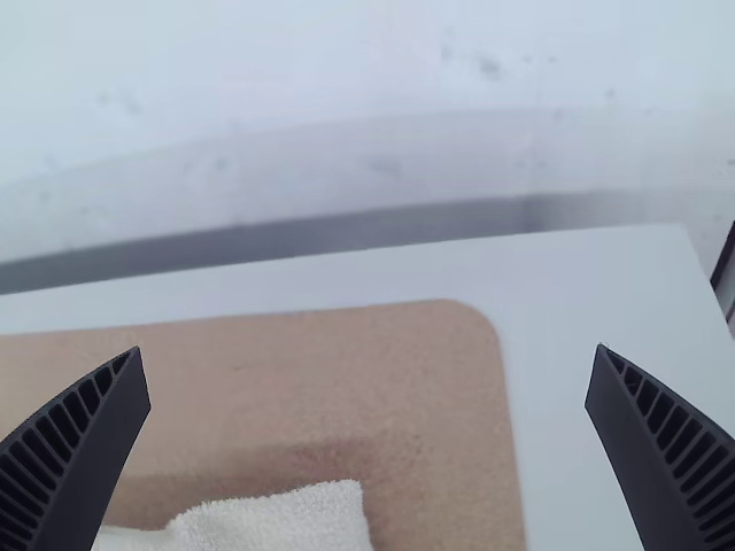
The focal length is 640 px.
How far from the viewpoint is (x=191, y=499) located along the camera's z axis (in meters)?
0.36

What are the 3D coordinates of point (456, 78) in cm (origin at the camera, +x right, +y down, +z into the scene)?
(8.8, -23.2, 65.7)

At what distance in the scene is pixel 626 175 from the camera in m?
0.76

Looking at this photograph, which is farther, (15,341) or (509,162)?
(509,162)

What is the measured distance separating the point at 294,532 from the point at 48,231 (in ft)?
2.26

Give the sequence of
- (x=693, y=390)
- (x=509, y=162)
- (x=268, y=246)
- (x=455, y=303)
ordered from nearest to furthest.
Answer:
1. (x=693, y=390)
2. (x=455, y=303)
3. (x=509, y=162)
4. (x=268, y=246)

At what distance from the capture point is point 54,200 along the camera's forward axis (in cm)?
77.1

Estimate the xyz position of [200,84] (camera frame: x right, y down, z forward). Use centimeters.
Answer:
(-19.7, -23.1, 65.5)

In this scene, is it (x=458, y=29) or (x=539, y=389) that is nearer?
(x=539, y=389)

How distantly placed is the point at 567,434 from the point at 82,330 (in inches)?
14.51

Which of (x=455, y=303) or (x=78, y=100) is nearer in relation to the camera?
(x=455, y=303)

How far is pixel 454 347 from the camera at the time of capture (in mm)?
414

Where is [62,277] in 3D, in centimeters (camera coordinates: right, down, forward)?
(-49.4, -2.0, 88.6)

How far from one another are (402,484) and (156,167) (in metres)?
0.55

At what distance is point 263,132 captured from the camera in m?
0.71

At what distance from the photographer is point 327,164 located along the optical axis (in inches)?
29.48

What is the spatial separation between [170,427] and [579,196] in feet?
1.98

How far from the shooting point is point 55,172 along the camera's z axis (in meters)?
0.73

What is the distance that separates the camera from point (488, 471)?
0.36m

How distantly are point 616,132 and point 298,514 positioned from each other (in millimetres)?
596

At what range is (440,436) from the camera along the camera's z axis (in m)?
0.37

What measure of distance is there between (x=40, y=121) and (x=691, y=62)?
31.76 inches

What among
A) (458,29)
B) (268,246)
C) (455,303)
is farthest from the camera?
(268,246)
